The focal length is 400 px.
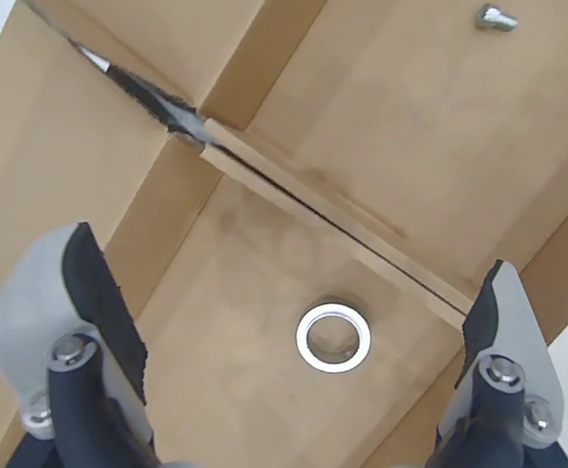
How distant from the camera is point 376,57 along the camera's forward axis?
245mm

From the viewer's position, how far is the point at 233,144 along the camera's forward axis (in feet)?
0.648

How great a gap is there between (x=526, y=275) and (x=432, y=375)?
3.61 inches

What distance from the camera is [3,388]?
255 mm

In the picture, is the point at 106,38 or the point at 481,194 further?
the point at 481,194

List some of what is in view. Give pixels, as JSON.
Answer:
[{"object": "silver ring", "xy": [332, 336]}]

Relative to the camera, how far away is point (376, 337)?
26.9 centimetres

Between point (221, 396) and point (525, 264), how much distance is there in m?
0.232

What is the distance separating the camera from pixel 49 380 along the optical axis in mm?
72

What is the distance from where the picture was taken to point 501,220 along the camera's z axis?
0.250m

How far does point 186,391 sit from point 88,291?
233 mm

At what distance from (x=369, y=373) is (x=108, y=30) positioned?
0.287 metres

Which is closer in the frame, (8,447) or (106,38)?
(106,38)

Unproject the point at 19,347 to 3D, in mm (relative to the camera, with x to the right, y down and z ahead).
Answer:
(-55, 23, 79)

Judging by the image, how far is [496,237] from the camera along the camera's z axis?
25.1cm

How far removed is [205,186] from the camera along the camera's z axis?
10.16 inches

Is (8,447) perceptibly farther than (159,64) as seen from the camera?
Yes

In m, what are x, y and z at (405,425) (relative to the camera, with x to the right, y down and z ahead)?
(0.086, 0.135, 0.270)
